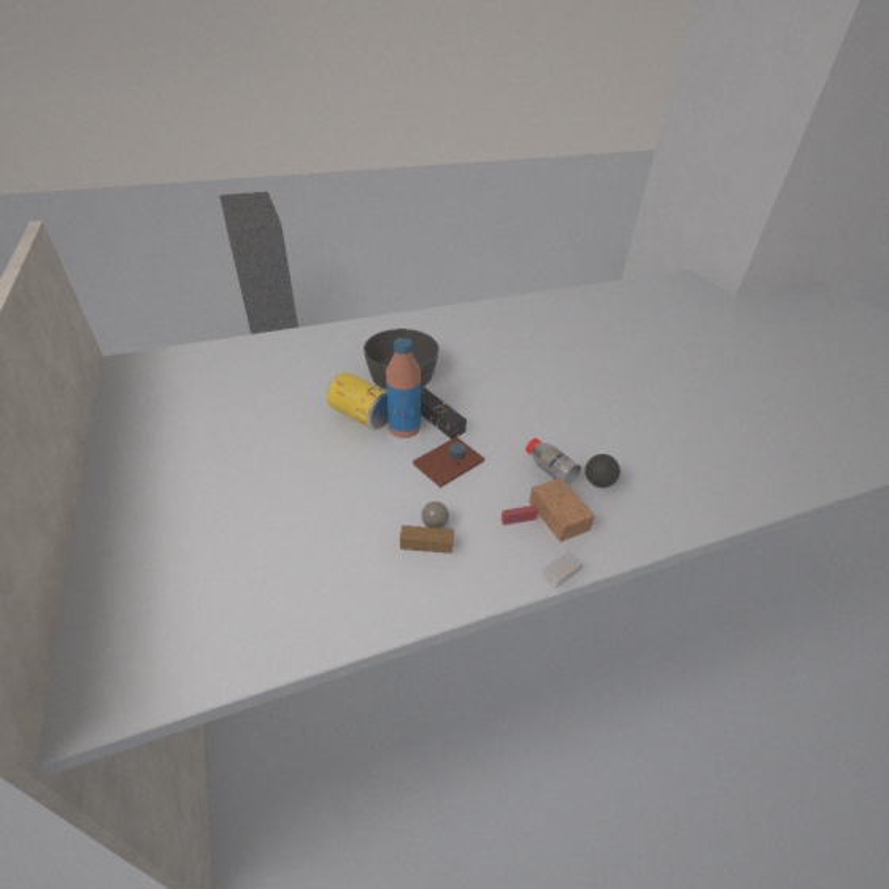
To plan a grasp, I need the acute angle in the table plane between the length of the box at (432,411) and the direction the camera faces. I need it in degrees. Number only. 41
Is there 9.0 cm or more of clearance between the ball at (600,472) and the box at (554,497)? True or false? false
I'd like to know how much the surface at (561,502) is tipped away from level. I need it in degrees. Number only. 0
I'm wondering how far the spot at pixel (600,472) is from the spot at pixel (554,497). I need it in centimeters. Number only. 9.5
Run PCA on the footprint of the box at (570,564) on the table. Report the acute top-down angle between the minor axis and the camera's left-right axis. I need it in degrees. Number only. 51
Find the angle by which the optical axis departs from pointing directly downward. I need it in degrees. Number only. 48
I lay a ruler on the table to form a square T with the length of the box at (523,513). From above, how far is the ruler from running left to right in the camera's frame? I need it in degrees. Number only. 75
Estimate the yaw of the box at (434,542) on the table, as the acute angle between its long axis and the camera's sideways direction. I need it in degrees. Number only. 4
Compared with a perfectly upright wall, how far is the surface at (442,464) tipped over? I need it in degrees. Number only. 89
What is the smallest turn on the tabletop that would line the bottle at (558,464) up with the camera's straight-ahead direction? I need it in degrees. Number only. 39
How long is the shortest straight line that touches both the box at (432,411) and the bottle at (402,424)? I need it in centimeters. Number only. 1.8
